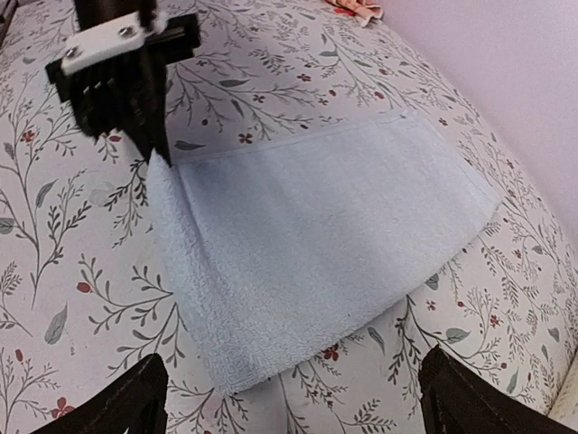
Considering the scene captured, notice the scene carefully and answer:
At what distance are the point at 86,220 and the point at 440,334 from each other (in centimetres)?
29.6

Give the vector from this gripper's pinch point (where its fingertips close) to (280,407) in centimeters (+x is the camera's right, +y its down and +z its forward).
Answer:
(-0.8, 7.0, 7.7)

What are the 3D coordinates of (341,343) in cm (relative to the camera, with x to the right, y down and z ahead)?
(3.6, 9.0, 20.3)

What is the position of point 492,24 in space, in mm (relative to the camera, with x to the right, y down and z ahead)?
(354, -332, 387)

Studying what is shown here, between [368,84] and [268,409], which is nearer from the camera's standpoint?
[268,409]

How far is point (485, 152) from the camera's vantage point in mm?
397

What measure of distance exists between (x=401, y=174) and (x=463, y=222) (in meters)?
0.090

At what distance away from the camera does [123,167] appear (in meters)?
0.224

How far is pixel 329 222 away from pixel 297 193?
36 millimetres

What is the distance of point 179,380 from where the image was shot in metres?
0.163

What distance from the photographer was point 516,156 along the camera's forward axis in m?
0.433

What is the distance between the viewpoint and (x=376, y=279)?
0.235 metres

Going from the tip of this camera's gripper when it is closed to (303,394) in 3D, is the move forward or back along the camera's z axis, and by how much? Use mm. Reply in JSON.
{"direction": "forward", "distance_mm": 85}

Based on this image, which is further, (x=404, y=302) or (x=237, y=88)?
(x=237, y=88)

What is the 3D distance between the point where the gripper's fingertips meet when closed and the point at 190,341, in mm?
109

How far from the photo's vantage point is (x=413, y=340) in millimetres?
217

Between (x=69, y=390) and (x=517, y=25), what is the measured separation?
0.703 m

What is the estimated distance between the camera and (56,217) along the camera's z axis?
187mm

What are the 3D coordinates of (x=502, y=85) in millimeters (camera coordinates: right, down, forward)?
(372, -227, 420)

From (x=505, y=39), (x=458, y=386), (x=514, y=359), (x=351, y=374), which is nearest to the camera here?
(x=458, y=386)

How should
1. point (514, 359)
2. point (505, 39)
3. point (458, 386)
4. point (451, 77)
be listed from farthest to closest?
1. point (451, 77)
2. point (505, 39)
3. point (514, 359)
4. point (458, 386)

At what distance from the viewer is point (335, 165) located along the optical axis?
0.937 ft

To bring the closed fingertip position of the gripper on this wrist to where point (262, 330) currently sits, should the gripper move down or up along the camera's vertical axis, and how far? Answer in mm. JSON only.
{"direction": "down", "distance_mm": 23}

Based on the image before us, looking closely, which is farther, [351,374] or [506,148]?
[506,148]

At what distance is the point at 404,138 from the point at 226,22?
300 mm

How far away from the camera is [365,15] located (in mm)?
487

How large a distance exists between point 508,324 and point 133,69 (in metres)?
0.365
